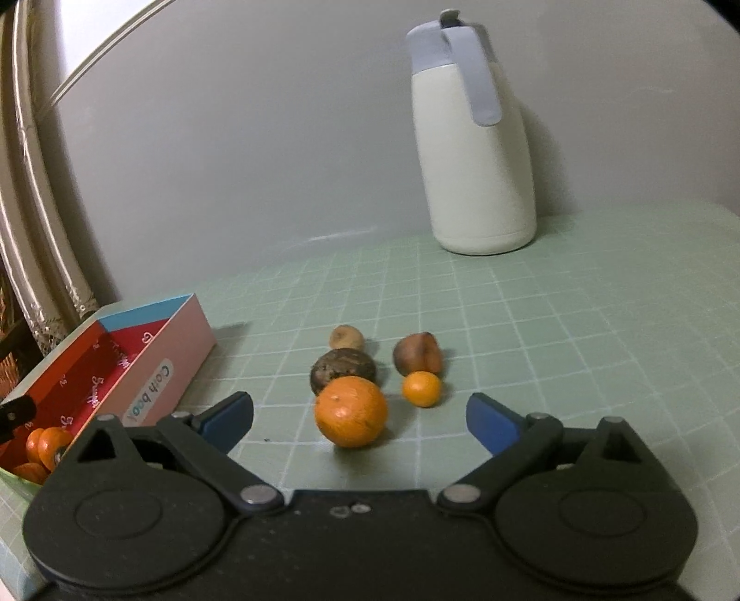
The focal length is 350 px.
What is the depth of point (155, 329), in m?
0.331
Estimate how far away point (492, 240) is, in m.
0.345
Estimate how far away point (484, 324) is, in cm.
25.5
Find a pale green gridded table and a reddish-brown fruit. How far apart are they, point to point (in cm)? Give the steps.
Pale green gridded table: pixel (578, 333), depth ≈ 21.3 cm
Reddish-brown fruit: pixel (417, 354), depth ≈ 20.3 cm
Gap in the image plane ≈ 12.3 cm
Depth gap = 21.3 - 20.3 = 1.0 cm
Straight-line distance = sqrt(gap in the image plane^2 + depth gap^2) = sqrt(12.3^2 + 1.0^2) = 12.3 cm
